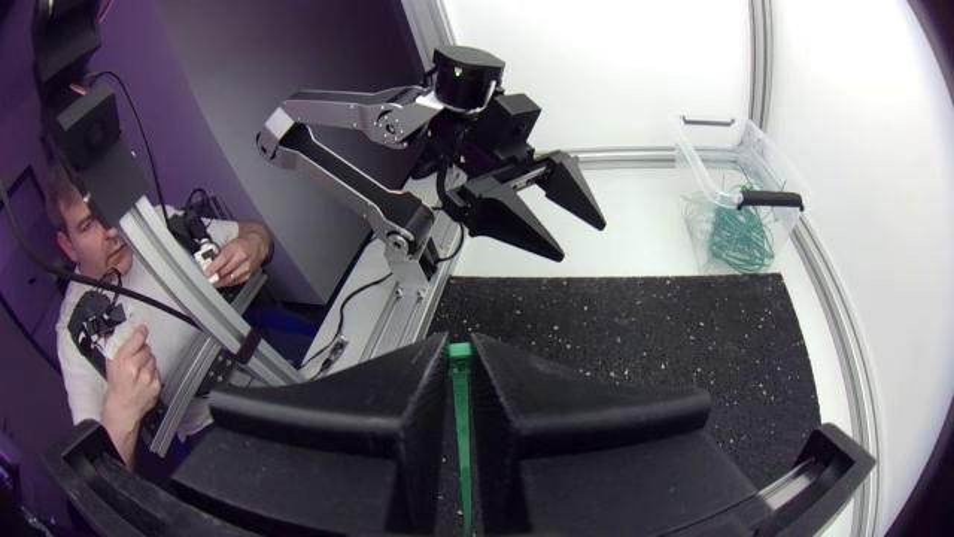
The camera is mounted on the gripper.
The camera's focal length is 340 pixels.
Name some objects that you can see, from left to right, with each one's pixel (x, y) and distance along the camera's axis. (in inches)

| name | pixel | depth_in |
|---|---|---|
| black speckled mat | [738, 339] | 13.3 |
| green string bundle | [741, 239] | 15.8 |

